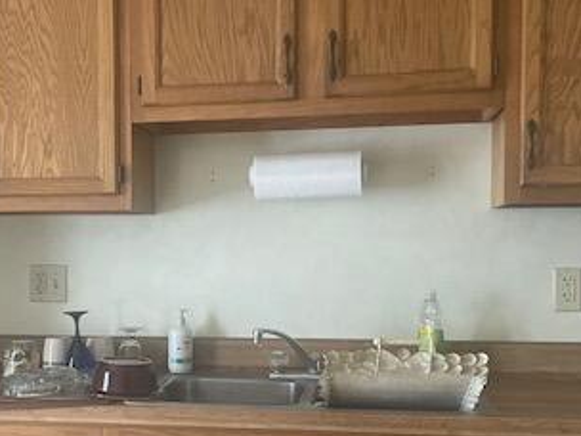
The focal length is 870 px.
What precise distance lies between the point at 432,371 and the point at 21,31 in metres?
1.34

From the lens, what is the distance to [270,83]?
7.27ft

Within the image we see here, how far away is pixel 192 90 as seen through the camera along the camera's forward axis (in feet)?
7.30

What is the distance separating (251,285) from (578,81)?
3.20 feet

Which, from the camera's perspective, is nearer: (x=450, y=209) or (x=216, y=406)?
(x=216, y=406)

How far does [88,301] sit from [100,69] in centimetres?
70

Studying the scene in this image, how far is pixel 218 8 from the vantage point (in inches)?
87.8

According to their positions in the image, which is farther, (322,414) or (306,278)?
(306,278)

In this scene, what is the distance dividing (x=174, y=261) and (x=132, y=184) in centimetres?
35

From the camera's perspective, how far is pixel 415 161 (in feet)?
8.17

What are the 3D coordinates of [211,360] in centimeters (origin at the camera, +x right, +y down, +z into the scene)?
(-23, 41, 248)

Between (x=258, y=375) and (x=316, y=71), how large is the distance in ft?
2.67

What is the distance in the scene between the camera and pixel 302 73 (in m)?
2.22

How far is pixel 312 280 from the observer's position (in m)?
2.50

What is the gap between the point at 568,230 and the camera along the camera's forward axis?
2.46m

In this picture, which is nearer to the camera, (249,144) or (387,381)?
(387,381)

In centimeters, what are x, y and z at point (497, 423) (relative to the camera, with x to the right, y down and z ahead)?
(43, 43, 185)

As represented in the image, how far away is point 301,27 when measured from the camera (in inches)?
87.9

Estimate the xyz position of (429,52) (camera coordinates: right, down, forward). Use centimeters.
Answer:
(32, -39, 221)

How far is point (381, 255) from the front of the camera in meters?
2.49

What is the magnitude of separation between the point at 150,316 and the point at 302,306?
445 millimetres
